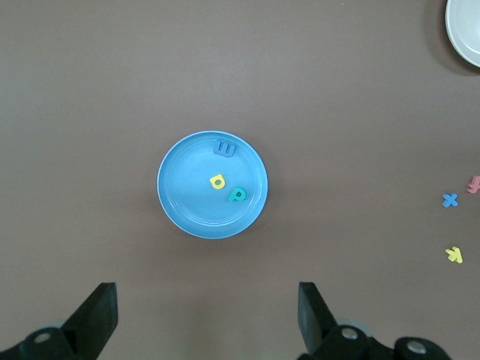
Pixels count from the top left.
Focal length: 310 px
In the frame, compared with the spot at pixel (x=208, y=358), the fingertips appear higher.
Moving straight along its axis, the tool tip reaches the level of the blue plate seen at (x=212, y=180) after 16.0 in.
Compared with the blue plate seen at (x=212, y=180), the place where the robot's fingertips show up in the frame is lower.
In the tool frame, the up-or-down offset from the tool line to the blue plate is 0.5 in up.
